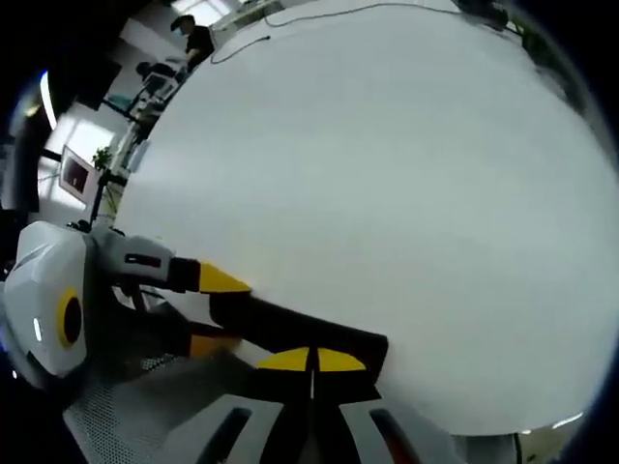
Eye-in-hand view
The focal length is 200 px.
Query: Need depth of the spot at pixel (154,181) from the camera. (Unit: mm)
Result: 321 mm
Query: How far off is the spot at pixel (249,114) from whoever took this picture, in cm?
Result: 22.4 cm
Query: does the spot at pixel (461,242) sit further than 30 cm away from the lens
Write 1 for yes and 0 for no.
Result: 0
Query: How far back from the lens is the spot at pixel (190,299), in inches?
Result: 7.6 in
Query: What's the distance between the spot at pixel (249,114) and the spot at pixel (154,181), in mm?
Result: 267 mm
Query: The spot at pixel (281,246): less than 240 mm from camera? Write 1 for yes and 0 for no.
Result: 1
